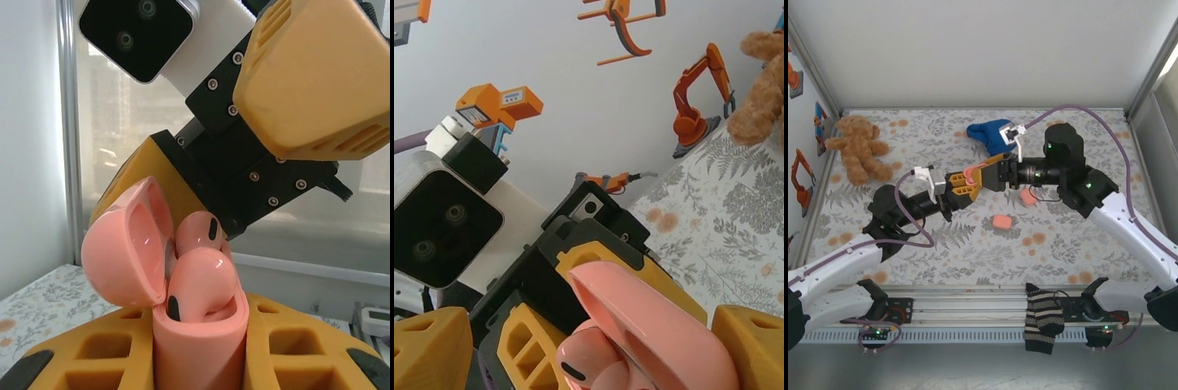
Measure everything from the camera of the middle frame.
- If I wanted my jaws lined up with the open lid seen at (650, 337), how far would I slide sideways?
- 12 mm right, roughly.
